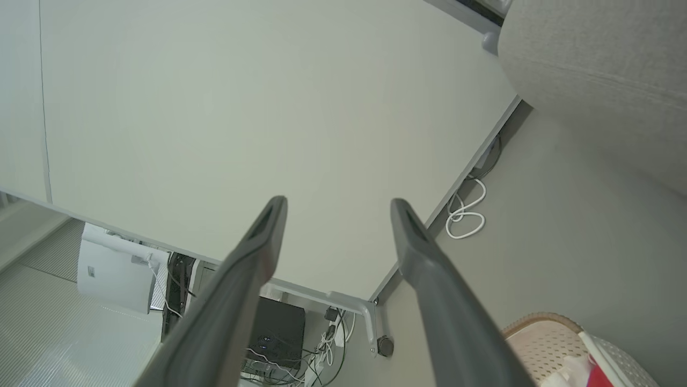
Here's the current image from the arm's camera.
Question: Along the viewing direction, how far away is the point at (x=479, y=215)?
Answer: 0.772 meters

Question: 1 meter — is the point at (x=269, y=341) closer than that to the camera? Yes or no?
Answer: No

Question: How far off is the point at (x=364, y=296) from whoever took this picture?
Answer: 1.071 meters

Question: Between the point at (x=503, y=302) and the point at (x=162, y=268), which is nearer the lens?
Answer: The point at (x=503, y=302)

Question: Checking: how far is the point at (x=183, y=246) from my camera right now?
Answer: 0.932 meters

